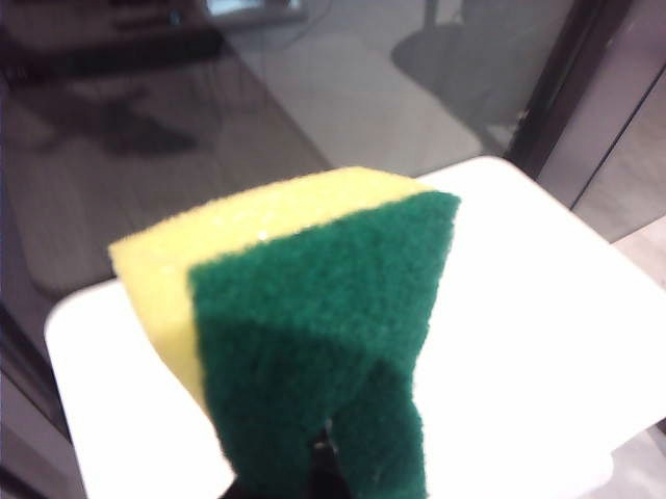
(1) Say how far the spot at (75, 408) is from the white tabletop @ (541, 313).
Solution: about 54.2 cm
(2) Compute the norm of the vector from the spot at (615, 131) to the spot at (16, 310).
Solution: about 103.0 cm
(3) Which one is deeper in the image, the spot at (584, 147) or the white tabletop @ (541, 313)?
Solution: the spot at (584, 147)
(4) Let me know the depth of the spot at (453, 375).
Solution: about 53.7 cm
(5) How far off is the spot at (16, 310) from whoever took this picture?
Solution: about 51.5 cm
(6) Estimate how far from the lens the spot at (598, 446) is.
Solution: about 50.2 cm
